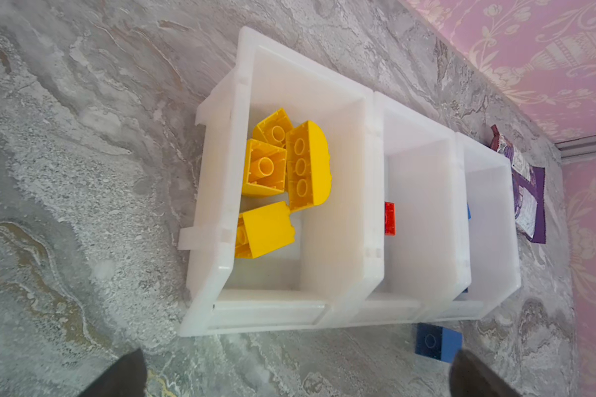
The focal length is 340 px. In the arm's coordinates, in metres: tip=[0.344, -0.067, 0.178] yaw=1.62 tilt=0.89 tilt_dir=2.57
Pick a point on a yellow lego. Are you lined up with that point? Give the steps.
Yellow lego: at (267, 232)
Going straight down, the gripper lands at: (149, 306)
Offset right in the image ≈ 0.069 m
Offset up in the image ≈ 0.048 m
Image right, in the arm's axes = (cos(yaw), sin(yaw)) = (cos(1.62), sin(1.62)) = (-0.049, 0.999)
Image up, in the arm's axes = (-sin(yaw), cos(yaw)) = (-0.999, -0.049)
Move = offset right × image right + offset up × image up = 0.069 × (-0.049, 0.999) + 0.048 × (-0.999, -0.049) = (-0.051, 0.067) m
Goal = tip + move = (0.344, -0.067) + (-0.051, 0.067) = (0.293, 0.000) m
Length of the move = √((-0.051)² + 0.067²) = 0.084 m
Lined up (within 0.02 m)? 0.084 ≥ 0.02, so no
